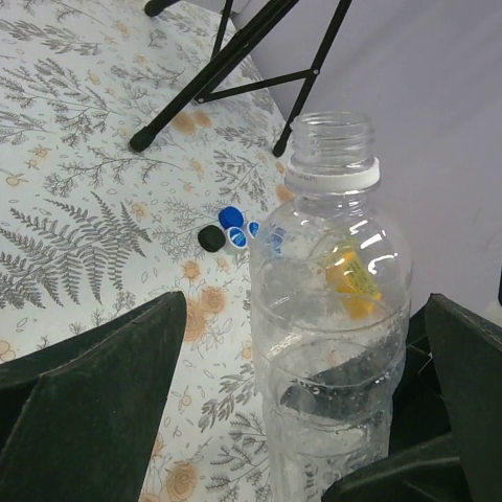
Which direction should a lid resting on the black cap at column 211, row 237 be shifted in the image to cover the bottle at column 321, row 326 instead, left or right? Answer: Right.
A vertical partition drawn in the image halfway between the bottle at column 321, row 326 and the black cap at column 211, row 237 splits the picture in two. Which part holds the bottle at column 321, row 326: left or right? Answer: Right.
